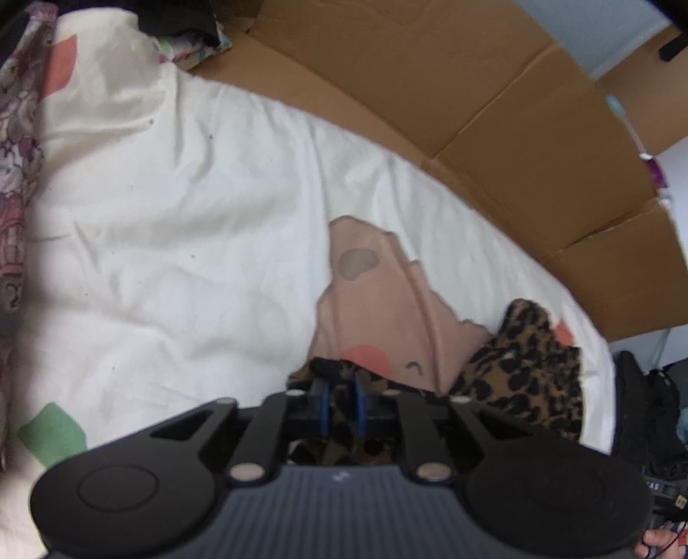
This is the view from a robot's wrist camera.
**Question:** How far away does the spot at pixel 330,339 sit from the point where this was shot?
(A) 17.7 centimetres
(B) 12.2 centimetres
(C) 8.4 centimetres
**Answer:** A

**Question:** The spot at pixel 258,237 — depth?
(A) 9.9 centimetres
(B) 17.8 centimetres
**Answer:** B

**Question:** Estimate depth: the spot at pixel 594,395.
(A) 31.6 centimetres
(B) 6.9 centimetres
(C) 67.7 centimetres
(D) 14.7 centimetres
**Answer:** A

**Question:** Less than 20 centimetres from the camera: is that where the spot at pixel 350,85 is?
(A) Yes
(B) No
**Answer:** B

